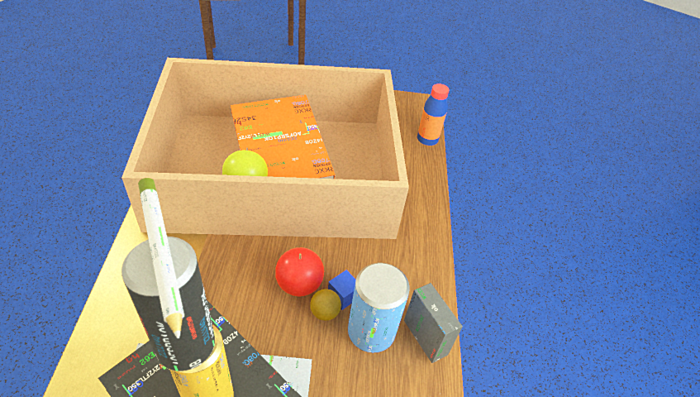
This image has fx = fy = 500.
As the crow flies, the can @ column 377, row 306 to the ball @ column 326, row 304 is 4.3 in.
Of the marker @ column 161, row 255 and the ball @ column 326, row 304, the one farther from the camera is the ball.
Between the block @ column 343, row 288 and the can @ column 377, row 306, the lens is nearest to the can.
The distance separating the block @ column 343, row 288 and the surface at column 214, row 222 is roughly 8.9 in.
